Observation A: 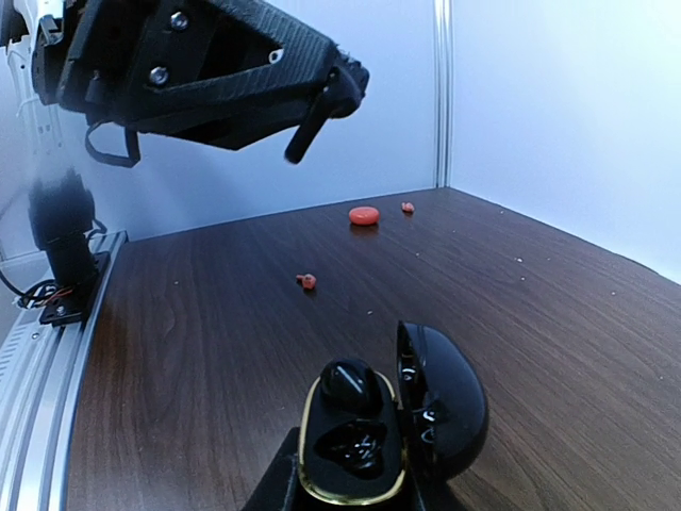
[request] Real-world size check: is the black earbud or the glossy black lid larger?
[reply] the glossy black lid
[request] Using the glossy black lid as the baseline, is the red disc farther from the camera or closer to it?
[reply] farther
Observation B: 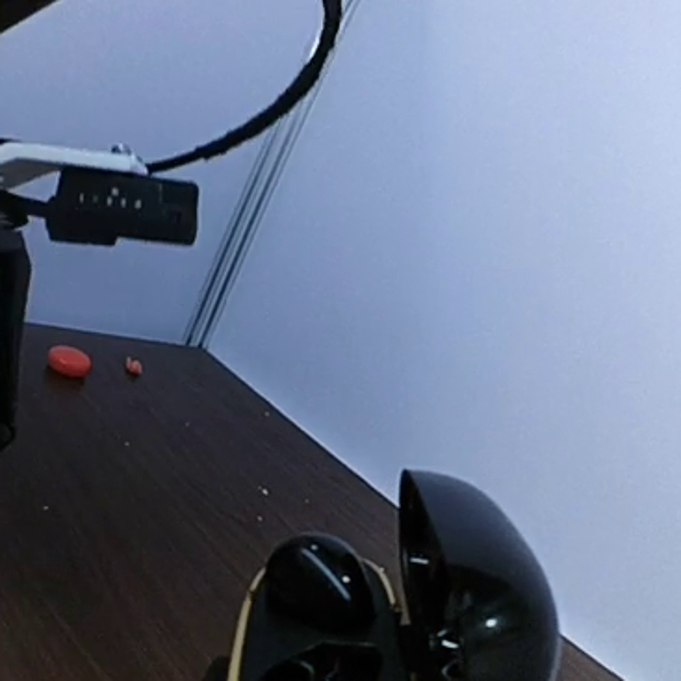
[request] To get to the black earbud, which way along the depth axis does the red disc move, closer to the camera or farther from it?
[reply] closer
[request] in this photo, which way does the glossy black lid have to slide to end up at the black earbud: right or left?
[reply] left
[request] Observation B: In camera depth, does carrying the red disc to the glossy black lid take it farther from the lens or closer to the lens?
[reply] closer
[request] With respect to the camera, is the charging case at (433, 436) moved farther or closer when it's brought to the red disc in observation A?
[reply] farther
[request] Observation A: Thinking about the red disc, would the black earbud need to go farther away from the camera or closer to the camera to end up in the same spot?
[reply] farther
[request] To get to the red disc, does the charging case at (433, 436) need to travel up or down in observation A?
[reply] up
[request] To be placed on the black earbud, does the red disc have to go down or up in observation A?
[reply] down
